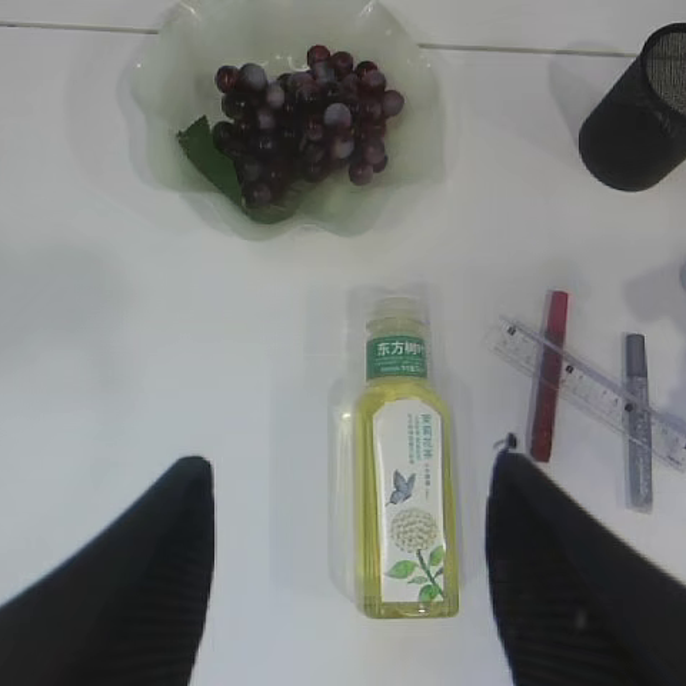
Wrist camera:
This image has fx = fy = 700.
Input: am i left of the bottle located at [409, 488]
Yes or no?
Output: Yes
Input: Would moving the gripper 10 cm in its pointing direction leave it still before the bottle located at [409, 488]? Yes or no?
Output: Yes
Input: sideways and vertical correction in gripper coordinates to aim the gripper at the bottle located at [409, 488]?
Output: Right 3.8 cm; down 17.6 cm
